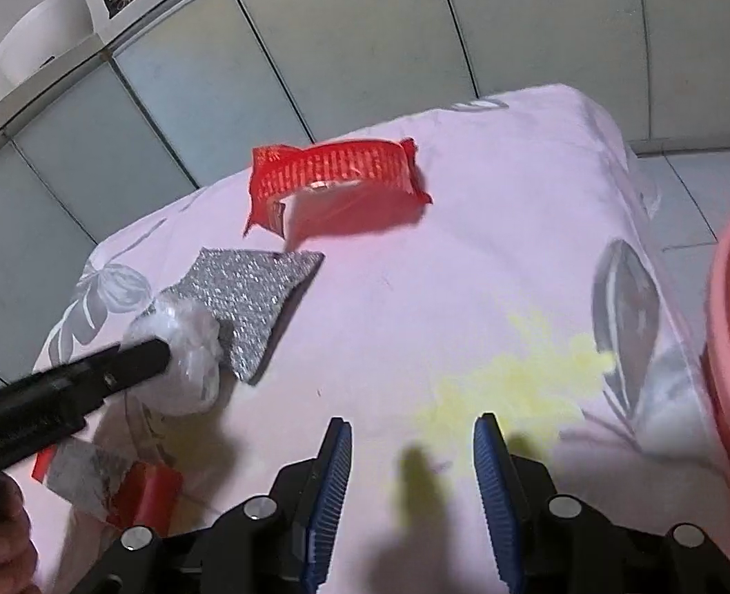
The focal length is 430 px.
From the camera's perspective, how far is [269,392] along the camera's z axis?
21.0 centimetres

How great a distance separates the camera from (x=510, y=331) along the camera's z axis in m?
0.176

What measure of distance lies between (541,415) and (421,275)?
0.323 feet

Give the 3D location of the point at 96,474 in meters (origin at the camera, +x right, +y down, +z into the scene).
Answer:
(-0.153, 0.095, 0.187)

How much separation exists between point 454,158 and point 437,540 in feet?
0.739

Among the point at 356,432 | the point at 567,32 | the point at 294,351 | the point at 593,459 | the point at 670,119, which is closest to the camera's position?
the point at 593,459

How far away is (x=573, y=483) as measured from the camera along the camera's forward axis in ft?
0.406

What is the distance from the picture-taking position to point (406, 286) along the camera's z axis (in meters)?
0.218

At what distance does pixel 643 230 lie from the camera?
17.9cm

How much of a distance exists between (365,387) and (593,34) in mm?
872

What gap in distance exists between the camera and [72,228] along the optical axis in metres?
0.721

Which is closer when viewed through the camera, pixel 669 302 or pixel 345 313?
pixel 669 302

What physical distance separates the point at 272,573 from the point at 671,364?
5.79 inches

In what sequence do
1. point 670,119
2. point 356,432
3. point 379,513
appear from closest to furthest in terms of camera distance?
point 379,513
point 356,432
point 670,119

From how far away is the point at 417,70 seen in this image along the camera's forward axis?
80.4 cm

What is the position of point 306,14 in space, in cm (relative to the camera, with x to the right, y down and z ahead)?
(-13.6, -57.9, 73.1)

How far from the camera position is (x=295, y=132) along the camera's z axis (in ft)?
3.161

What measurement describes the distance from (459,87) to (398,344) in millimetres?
804

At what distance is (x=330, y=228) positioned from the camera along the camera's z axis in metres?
0.274

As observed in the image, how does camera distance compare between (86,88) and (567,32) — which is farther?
(86,88)

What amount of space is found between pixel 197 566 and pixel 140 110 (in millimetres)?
1158

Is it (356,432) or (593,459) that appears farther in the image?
(356,432)

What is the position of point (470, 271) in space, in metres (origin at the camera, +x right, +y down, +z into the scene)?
(0.052, -0.013, 0.206)
